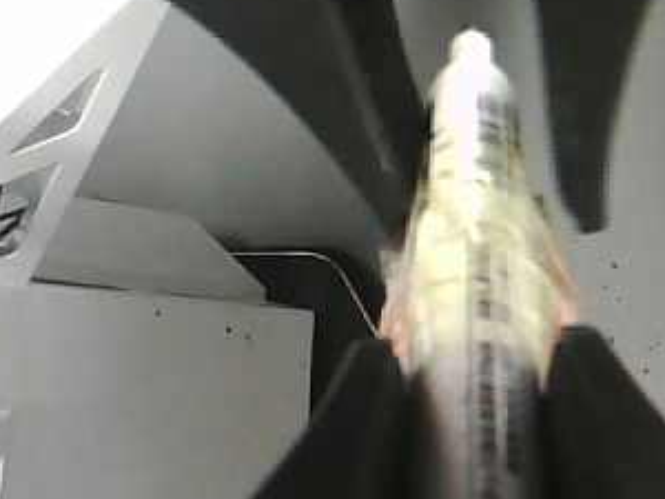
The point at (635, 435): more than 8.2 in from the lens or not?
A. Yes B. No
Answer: B
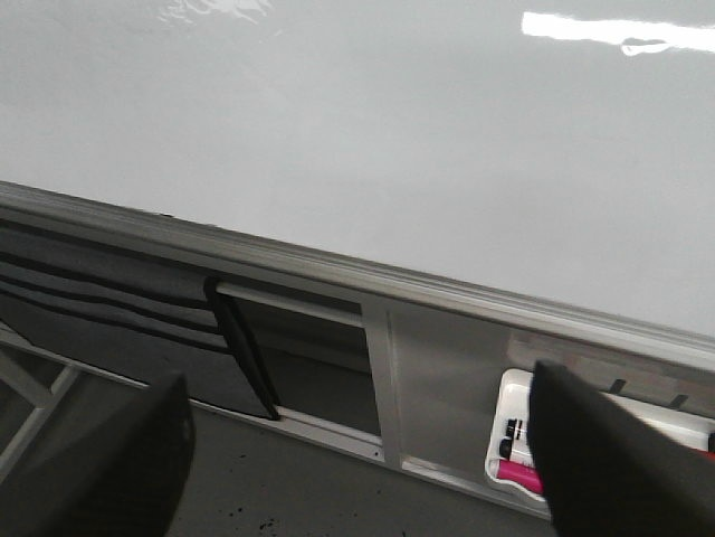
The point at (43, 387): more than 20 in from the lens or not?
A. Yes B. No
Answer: A
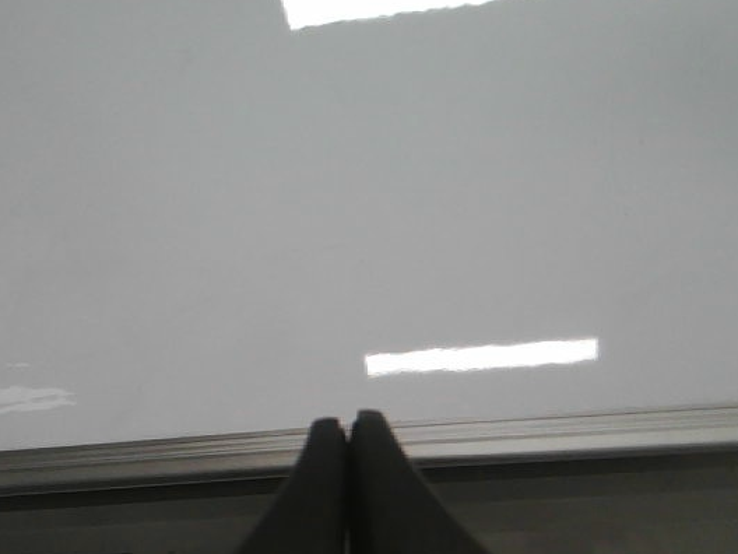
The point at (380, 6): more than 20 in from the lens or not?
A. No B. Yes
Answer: A
